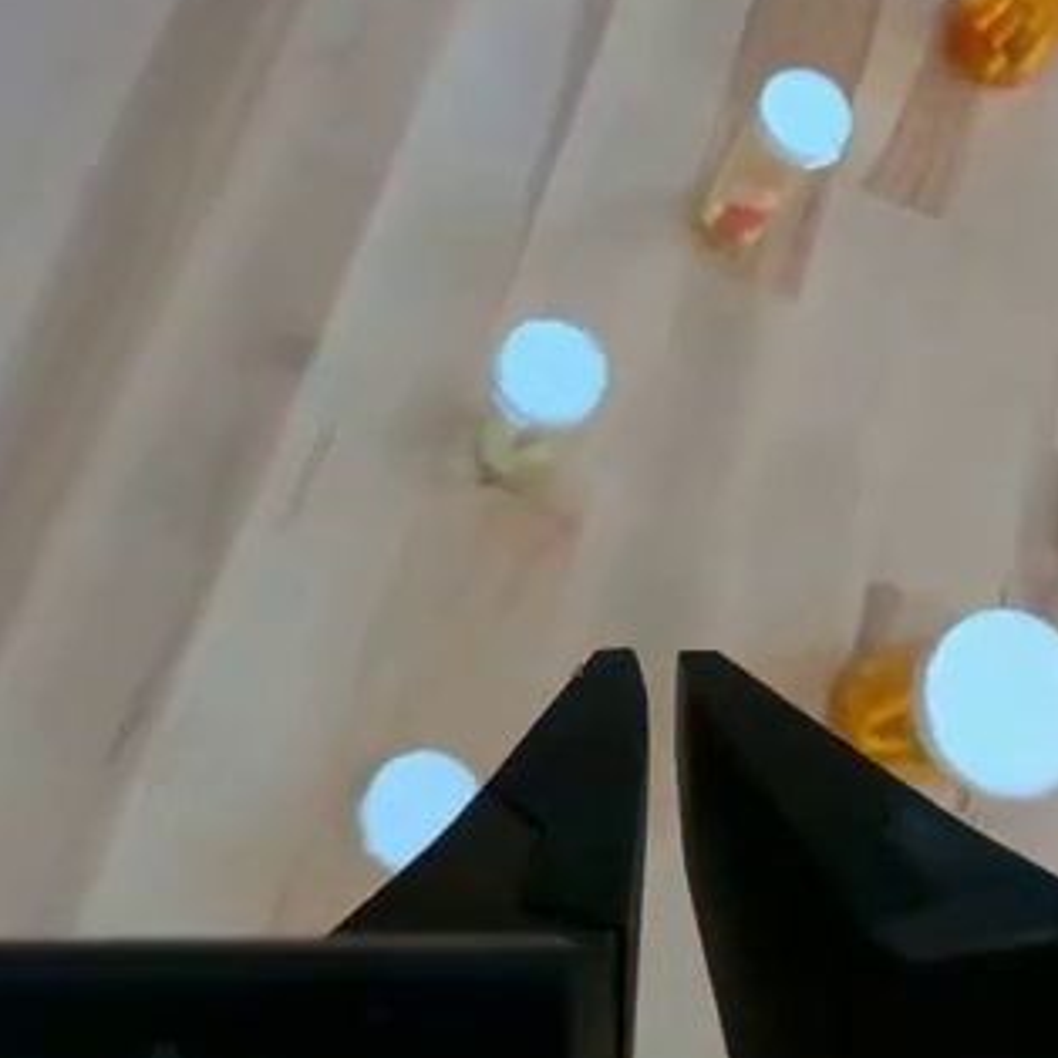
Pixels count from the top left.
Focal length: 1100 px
After a horizontal flip of the picture, would the round white bottle cap @ (550, 362) sit further to the left or right than the small bottle @ (790, 143)? Return JSON.
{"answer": "right"}
To slide the small bottle @ (790, 143) horizontally in the image until it touches the round white bottle cap @ (550, 362), which way does the small bottle @ (790, 143) move, left or right? Return JSON.
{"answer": "left"}
Calling sorted(objects, key=lambda o: o.y) on pixel coordinates with y pointing down, which is first, the round white bottle cap @ (550, 362) or the small bottle @ (790, 143)? Return JSON.
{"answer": "the small bottle"}
